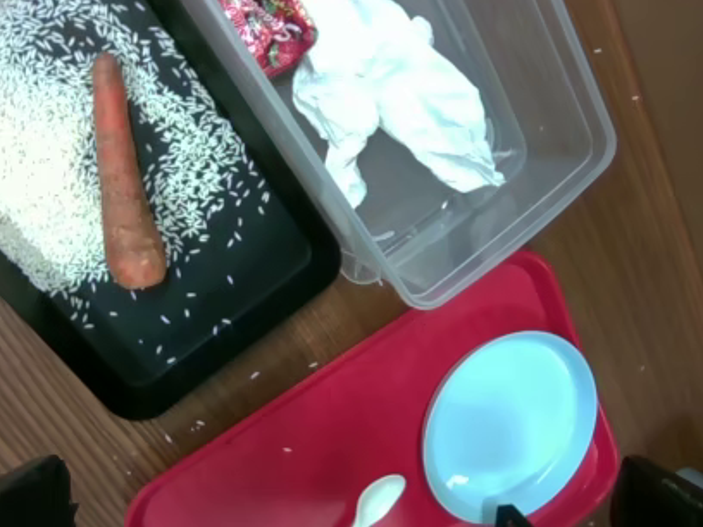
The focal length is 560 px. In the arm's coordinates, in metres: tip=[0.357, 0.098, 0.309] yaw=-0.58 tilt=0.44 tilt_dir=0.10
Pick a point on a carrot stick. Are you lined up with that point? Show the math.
Carrot stick: pixel (131, 236)
Where the gripper would land: (188, 254)
Offset right in the picture: about -0.036 m
Offset up in the picture: about 0.016 m
Picture right, in the arm's axes = (cos(yaw), sin(yaw)) = (cos(-0.58), sin(-0.58)) = (0.836, -0.548)
Picture up, in the arm's axes = (-sin(yaw), cos(yaw)) = (0.548, 0.836)
Move = offset right * picture right + offset up * picture up = -0.036 * (0.836, -0.548) + 0.016 * (0.548, 0.836) = (-0.021, 0.033) m
New position = tip + move = (0.357, 0.098) + (-0.021, 0.033) = (0.336, 0.131) m
Length of the move = sqrt((-0.021)^2 + 0.033^2) = 0.039 m
Lined up (within 0.02 m)? 0.039 >= 0.02, so no
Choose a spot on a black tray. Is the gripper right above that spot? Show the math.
Black tray: pixel (288, 259)
Where the gripper would land: (188, 254)
Offset right in the picture: about 0.072 m
Offset up in the picture: about -0.006 m
Picture right, in the arm's axes = (cos(yaw), sin(yaw)) = (cos(-0.58), sin(-0.58)) = (0.836, -0.548)
Picture up, in the arm's axes = (-sin(yaw), cos(yaw)) = (0.548, 0.836)
Move = offset right * picture right + offset up * picture up = 0.072 * (0.836, -0.548) + (-0.006) * (0.548, 0.836) = (0.057, -0.044) m
New position = tip + move = (0.357, 0.098) + (0.057, -0.044) = (0.414, 0.054) m
Length of the move = sqrt(0.057^2 + (-0.044)^2) = 0.072 m
Lined up (within 0.02 m)? 0.072 >= 0.02, so no
